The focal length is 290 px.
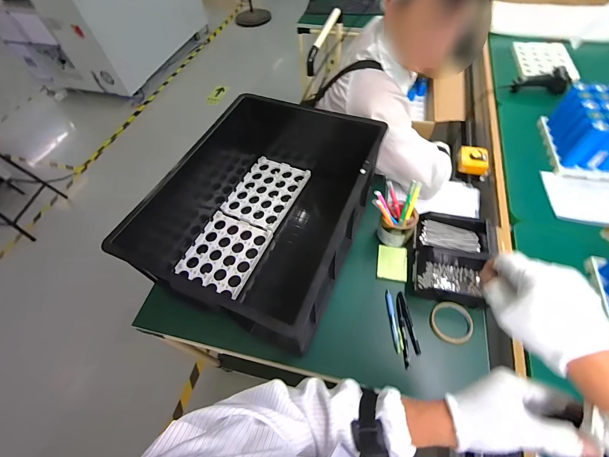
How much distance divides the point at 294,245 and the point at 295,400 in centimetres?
49.0

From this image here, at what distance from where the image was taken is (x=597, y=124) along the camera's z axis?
2.385 feet

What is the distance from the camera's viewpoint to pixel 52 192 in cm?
215.5

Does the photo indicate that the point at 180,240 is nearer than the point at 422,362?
No

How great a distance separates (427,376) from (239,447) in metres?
0.47

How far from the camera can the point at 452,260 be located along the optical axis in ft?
2.36

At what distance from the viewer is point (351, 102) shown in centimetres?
76.4

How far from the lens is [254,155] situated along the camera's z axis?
37.25 inches

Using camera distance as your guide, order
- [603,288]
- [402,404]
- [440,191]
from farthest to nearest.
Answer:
[440,191] → [603,288] → [402,404]

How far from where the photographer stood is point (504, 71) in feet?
3.61

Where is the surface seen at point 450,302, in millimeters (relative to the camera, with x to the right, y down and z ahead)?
(333, 169, 660)

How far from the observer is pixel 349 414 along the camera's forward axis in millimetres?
343

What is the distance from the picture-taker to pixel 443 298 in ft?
2.17

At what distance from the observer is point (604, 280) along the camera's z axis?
2.020 feet

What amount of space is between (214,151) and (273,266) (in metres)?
0.40

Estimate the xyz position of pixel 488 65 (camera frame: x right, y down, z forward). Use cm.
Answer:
(73.6, -65.0, 115.4)

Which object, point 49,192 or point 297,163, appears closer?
point 297,163

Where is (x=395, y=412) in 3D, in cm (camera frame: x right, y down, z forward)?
(10.1, 20.3, 31.9)

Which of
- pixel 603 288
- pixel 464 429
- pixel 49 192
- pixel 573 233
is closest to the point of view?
pixel 464 429

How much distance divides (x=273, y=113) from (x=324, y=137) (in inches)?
6.96

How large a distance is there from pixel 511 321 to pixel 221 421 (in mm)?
317

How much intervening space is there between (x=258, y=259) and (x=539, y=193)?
2.593 feet

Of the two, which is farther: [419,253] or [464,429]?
[419,253]
